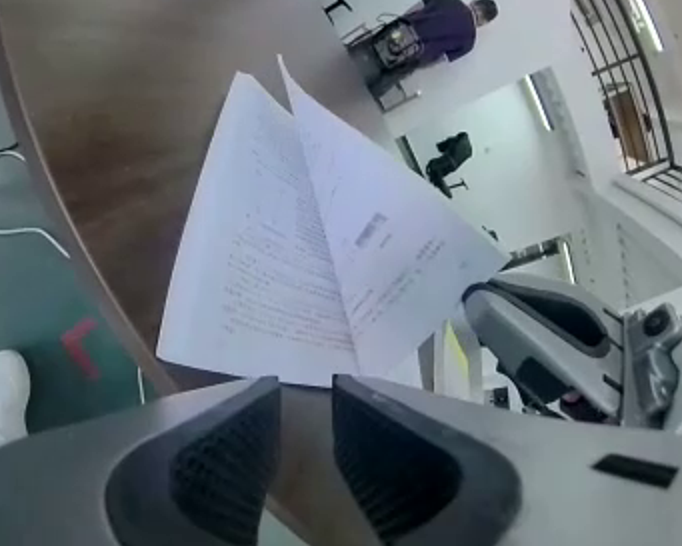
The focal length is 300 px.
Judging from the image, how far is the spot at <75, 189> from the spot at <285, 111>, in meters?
0.242
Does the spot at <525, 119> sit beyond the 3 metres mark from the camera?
Yes.
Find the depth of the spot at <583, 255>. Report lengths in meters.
5.096
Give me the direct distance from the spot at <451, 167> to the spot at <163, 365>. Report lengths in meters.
5.096
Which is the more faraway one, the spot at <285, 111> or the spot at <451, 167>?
spot at <451, 167>
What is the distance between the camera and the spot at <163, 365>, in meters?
0.132
